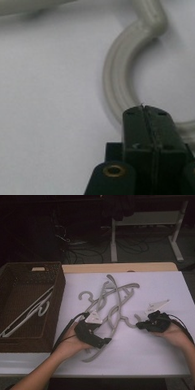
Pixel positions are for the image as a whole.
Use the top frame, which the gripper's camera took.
Figure out whether the spot at (3, 55) or the spot at (32, 158) is nearer the camera. spot at (32, 158)
What is the depth value of the hook located at (121, 71), in cm? Just the number. 12.9
Is the gap between the camera and the spot at (61, 103) smaller than 6 centimeters? nope
Give an estimate of the distance between the spot at (61, 103) and the hook located at (121, 71). In cm, please. Just the number. 3.3
Estimate the true distance between the spot at (82, 1) and the spot at (188, 39). In cm, please. Just the number. 6.5
So how far away from us is the spot at (82, 1) in this picture, in cm? Just the number. 15.9
need distance the spot at (32, 158) to the spot at (80, 22)
In cm, please. Just the number. 7.9
Depth reading at the spot at (80, 22), in cm? Just the number. 15.2
